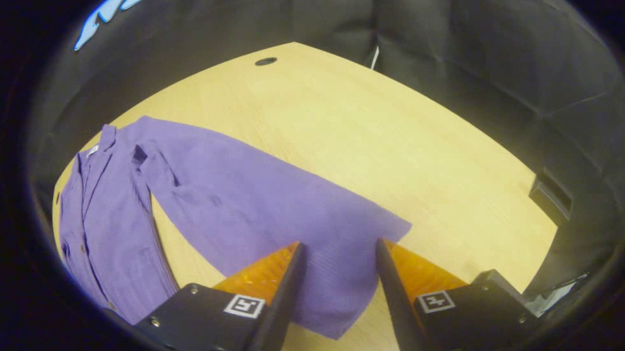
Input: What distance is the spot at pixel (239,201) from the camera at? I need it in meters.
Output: Around 0.188 meters
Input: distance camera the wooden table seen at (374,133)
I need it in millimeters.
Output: Around 229 millimeters
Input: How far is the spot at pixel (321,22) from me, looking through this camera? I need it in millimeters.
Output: Around 461 millimeters
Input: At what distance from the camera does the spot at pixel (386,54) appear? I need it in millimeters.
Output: Around 527 millimeters
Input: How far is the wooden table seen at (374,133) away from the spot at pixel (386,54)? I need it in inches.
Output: Around 20.3 inches
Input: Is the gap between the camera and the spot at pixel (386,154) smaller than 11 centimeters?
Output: No
